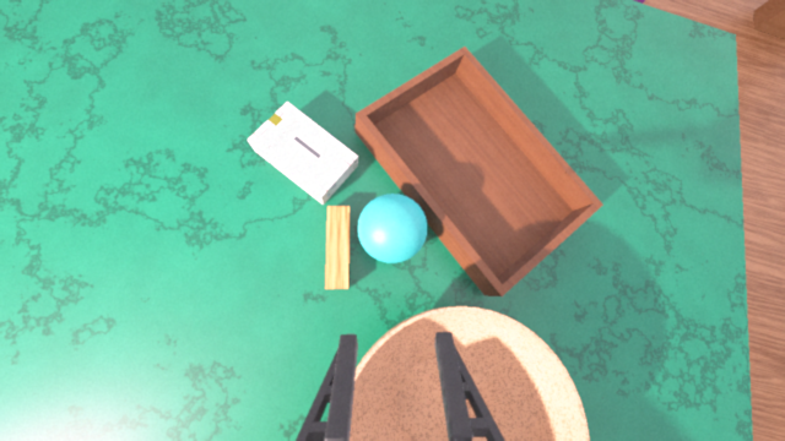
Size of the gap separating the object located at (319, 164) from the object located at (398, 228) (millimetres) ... 35 millimeters
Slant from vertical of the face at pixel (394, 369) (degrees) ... 50 deg
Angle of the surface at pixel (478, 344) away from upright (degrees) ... 43 deg
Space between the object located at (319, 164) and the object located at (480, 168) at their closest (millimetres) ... 19 millimeters
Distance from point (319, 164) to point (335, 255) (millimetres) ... 79 millimeters
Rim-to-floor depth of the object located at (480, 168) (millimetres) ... 27 millimeters
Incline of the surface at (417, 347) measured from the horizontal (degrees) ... 41 deg
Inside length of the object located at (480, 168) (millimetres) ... 183 millimeters
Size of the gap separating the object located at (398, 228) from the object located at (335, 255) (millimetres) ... 9 millimeters
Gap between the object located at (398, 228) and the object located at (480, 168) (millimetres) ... 7 millimeters
